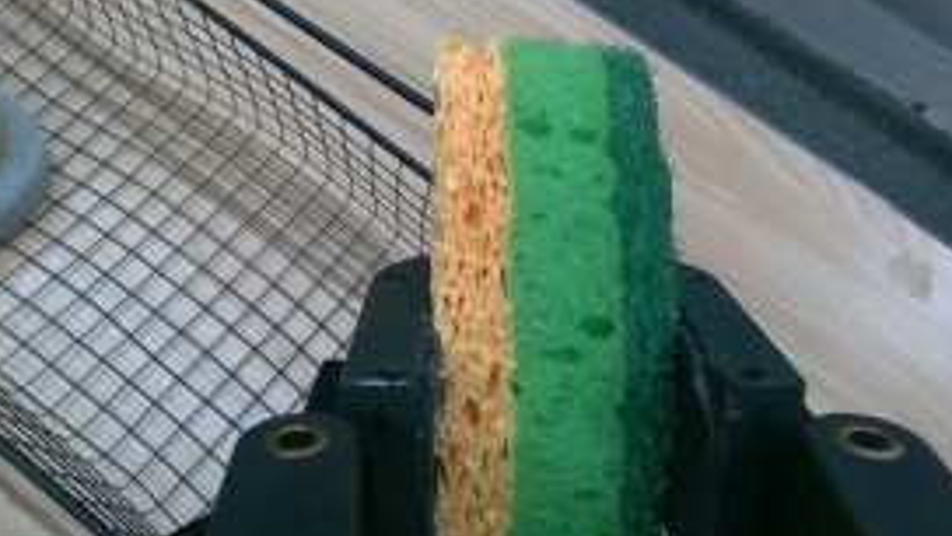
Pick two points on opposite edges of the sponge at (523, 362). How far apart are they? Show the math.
Actual span: about 2.4 cm
Edge pixels: (445, 362), (665, 364)
Apparent span = sqrt((665 - 445)^2 + (364 - 362)^2) = 220 px
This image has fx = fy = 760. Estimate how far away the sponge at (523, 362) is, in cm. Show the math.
Depth = focal length * actual span / apparent span = 760 * 2.4 / 220 = 8.3 cm
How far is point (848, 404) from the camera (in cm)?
33.3
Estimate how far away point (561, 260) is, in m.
0.08
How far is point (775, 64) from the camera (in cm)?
119.1
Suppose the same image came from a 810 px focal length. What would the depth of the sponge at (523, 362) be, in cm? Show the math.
Depth = focal length * actual span / apparent span = 810 * 2.4 / 220 = 8.8 cm
